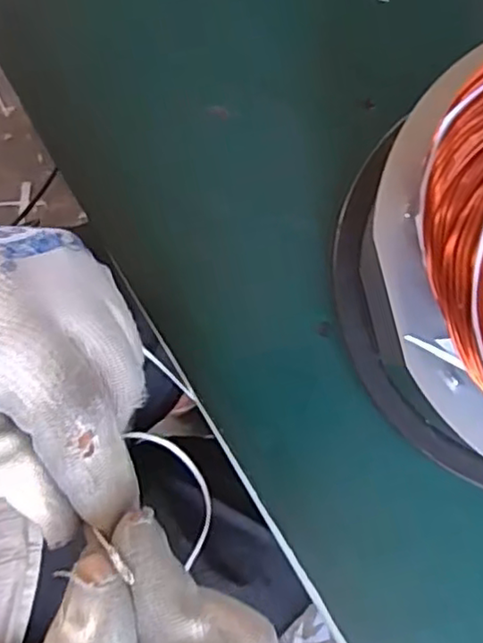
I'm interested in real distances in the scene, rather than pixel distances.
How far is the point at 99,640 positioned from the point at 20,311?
8.0cm

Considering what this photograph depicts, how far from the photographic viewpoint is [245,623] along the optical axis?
0.188 meters

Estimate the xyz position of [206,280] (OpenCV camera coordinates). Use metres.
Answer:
(-0.015, -0.023, 0.316)

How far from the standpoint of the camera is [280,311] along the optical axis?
1.022 ft

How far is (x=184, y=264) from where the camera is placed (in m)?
0.317

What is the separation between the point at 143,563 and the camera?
0.168 metres

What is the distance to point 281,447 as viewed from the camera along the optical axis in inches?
11.94

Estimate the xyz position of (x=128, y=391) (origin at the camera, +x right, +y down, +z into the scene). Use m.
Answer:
(-0.032, 0.019, 0.198)

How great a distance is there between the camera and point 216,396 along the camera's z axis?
0.308 metres

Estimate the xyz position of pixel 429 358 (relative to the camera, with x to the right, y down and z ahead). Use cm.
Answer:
(5.7, 0.9, 18.8)

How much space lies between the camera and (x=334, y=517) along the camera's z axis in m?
0.303

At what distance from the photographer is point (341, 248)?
29.2cm

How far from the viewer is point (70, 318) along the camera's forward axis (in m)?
0.186
